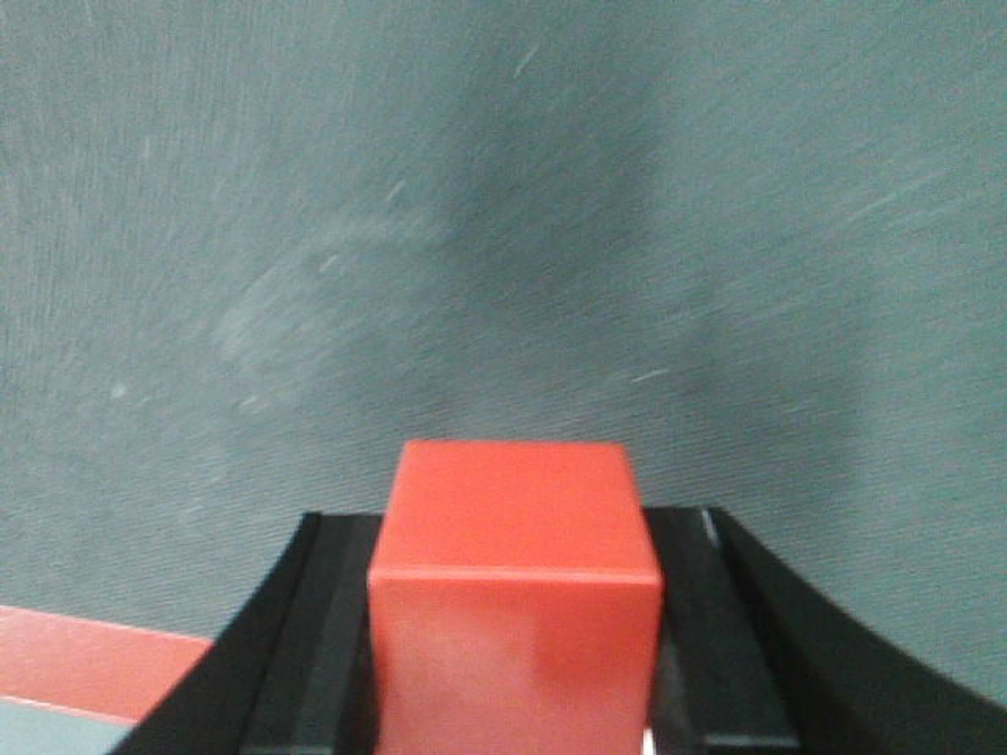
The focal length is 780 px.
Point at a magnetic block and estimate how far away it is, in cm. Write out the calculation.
Pixel: (515, 578)
Opposite edges: (368, 597), (660, 597)
Apparent size = 660 − 368 = 292 px
Actual size ≈ 3.4 cm
Distance from the camera = focal length × actual size ÷ apparent size = 780 × 3.4 ÷ 292 = 9.1 cm
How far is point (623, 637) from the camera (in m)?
0.089
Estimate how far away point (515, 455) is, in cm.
11.1
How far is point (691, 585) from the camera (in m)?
0.101
